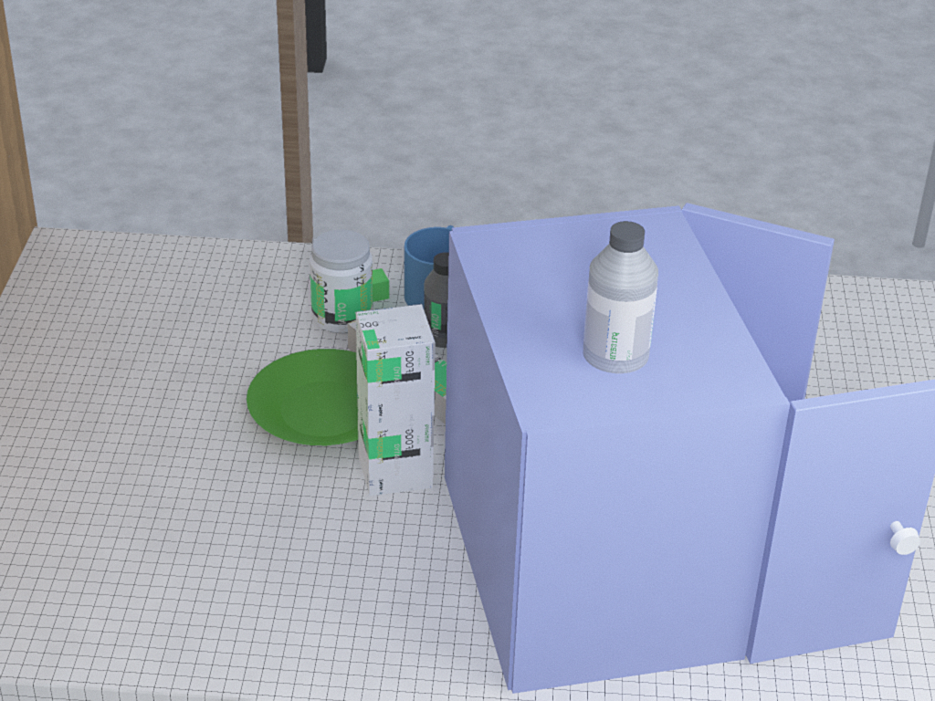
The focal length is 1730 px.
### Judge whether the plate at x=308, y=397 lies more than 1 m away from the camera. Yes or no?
Yes

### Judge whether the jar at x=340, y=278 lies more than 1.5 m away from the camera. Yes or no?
Yes

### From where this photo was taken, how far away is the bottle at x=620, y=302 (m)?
Approximately 1.50 m

